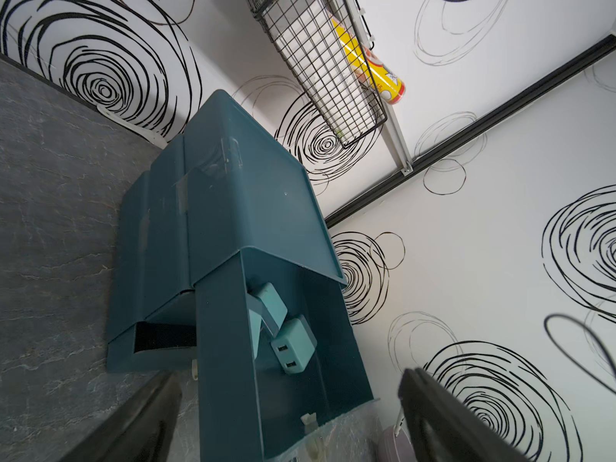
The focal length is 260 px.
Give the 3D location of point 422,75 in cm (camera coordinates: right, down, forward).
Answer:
(26.8, -34.6, 64.0)

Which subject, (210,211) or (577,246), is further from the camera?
(577,246)

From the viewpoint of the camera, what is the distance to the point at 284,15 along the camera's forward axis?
0.280 meters

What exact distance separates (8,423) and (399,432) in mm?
741

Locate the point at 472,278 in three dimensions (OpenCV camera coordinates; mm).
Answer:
(459, 125, 760)

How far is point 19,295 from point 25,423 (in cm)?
10.7

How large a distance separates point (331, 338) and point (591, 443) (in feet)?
2.249

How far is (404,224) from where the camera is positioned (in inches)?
35.23

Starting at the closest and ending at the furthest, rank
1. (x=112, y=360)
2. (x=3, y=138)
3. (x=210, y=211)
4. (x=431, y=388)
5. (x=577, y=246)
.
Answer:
(x=431, y=388)
(x=210, y=211)
(x=112, y=360)
(x=3, y=138)
(x=577, y=246)

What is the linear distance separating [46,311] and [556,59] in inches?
45.92

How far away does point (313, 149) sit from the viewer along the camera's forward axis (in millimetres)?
730

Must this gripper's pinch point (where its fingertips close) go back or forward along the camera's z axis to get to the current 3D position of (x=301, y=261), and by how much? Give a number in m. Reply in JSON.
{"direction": "forward", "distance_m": 0.163}

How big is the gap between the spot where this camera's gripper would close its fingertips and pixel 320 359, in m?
0.256

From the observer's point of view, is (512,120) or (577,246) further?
(512,120)

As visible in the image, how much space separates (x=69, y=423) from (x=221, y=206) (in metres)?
0.234

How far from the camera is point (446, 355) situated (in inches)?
29.22

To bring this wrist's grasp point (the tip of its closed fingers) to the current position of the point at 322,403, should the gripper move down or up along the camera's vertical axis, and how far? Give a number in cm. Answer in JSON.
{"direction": "down", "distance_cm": 13.6}

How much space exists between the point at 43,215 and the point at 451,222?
921 millimetres

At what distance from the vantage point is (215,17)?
41.7cm

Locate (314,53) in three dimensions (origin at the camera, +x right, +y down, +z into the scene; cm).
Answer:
(0.6, -20.6, 32.4)

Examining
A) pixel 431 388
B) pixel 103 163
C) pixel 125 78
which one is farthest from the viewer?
pixel 125 78

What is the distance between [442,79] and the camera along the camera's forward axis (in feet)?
2.202

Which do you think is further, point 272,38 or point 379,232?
point 379,232

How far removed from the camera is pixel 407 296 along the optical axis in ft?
2.727

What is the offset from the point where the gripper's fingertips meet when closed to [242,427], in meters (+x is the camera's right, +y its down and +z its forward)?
(-0.033, 0.060, 0.058)

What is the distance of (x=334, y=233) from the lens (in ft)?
3.346

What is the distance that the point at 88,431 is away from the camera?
22.7cm
